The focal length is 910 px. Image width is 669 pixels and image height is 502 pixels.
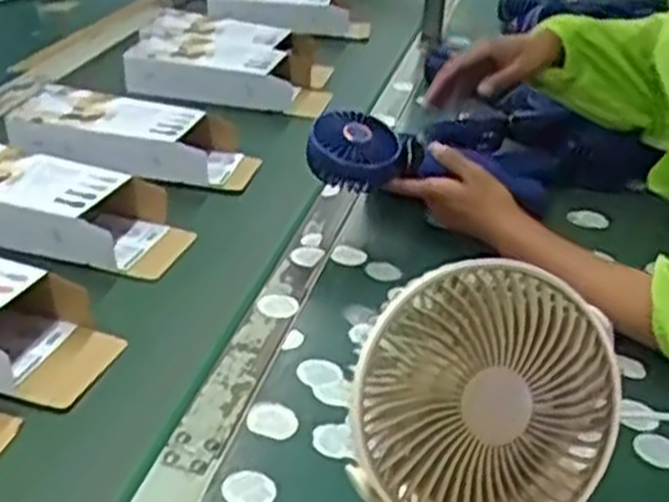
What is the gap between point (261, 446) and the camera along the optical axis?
608mm

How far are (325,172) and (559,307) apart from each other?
346mm

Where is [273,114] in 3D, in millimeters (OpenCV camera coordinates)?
(-68, -153, 1022)

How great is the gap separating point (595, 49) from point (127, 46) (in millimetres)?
516

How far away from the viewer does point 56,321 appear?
27.61 inches

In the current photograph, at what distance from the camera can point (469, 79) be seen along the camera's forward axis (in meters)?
0.896

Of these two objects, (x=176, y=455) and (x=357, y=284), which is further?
(x=357, y=284)

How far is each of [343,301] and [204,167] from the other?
0.698ft

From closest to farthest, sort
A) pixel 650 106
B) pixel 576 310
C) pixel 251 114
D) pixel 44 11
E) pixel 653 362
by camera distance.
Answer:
1. pixel 576 310
2. pixel 653 362
3. pixel 650 106
4. pixel 251 114
5. pixel 44 11

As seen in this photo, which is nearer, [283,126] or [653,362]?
[653,362]

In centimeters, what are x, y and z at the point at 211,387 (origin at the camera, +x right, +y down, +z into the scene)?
(-8.7, 9.7, 65.0)

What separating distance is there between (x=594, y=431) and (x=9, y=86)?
2.607 ft

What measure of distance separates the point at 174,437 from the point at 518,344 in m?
0.252

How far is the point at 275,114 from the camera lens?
1.022 meters

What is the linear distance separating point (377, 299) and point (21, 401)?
0.967 feet

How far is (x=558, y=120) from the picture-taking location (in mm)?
972

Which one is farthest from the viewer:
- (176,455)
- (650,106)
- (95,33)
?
(95,33)

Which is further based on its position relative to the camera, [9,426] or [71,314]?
[71,314]

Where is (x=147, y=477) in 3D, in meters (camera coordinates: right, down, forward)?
(-0.118, 0.144, 0.580)

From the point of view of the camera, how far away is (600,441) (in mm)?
491

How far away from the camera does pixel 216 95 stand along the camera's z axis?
3.418ft

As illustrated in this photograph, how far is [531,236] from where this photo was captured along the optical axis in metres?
0.793

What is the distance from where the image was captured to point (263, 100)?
1.027 m
